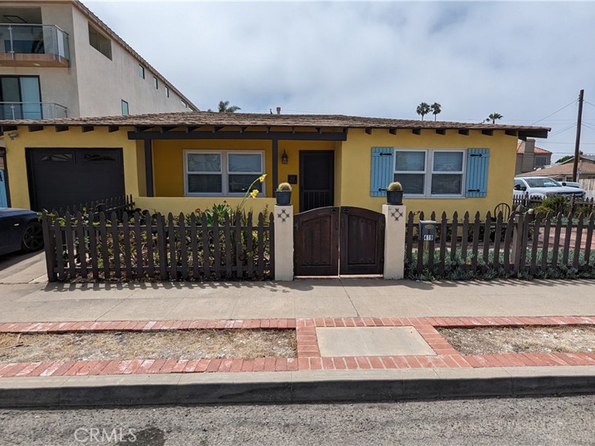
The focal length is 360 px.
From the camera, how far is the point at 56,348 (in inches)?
140

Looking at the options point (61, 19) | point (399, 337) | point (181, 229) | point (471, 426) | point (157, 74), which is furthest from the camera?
point (157, 74)

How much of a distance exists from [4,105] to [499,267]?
19708mm

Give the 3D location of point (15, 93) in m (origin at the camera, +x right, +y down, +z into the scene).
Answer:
(-12.62, -5.81, 15.90)

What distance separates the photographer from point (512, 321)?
166 inches

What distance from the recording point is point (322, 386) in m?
2.94

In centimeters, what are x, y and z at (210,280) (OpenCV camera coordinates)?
(-140, 93, 575)

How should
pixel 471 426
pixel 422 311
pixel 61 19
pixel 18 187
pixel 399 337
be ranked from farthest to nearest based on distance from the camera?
pixel 61 19 > pixel 18 187 > pixel 422 311 > pixel 399 337 > pixel 471 426

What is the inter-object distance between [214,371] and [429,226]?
4137mm

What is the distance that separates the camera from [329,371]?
307 centimetres

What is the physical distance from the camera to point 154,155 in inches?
428

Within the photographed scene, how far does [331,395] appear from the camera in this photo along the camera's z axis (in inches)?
116

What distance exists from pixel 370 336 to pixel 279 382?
1.26 metres

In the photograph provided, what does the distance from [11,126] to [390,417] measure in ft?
36.0

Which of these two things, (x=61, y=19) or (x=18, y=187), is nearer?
(x=18, y=187)

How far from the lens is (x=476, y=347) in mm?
3578

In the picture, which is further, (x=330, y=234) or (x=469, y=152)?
(x=469, y=152)

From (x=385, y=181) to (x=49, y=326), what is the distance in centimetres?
840

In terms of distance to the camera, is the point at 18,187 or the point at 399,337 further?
the point at 18,187

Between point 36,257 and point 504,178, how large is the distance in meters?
11.7

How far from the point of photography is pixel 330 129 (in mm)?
9601

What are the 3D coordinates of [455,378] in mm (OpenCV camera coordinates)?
(1326, 1300, 3003)

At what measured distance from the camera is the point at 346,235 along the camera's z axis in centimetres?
586
